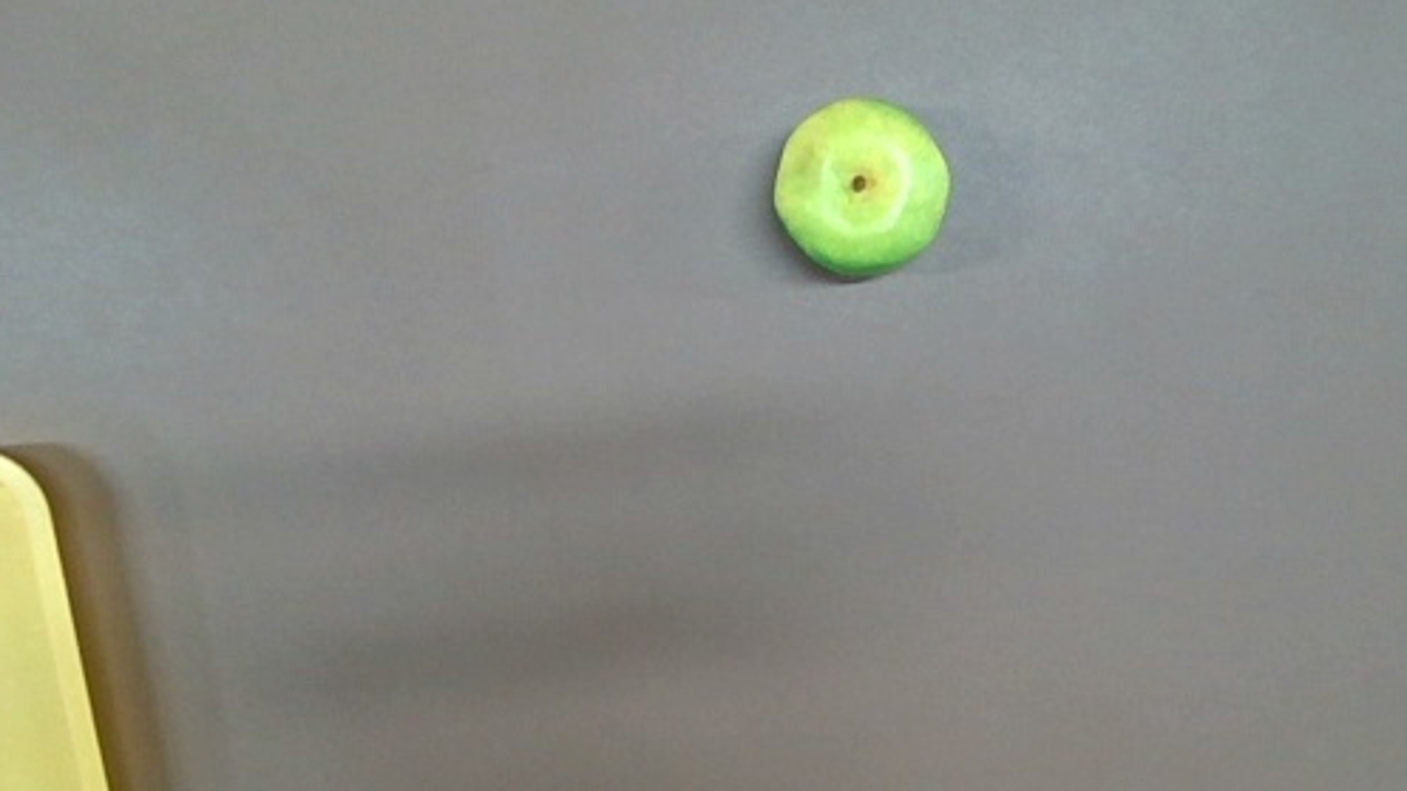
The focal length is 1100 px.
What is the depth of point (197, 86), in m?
0.550
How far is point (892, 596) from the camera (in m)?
0.597
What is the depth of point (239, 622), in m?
0.617
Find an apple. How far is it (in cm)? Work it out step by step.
Position in the image: (860, 177)
Edges: (822, 108), (901, 265)
Span in the image = sqrt((901 - 822)**2 + (265 - 108)**2) = 176 px
Actual span ~ 7.8 cm
Distance from the camera = focal length * actual span / span in the image = 1100 * 7.8 / 176 = 48.8 cm
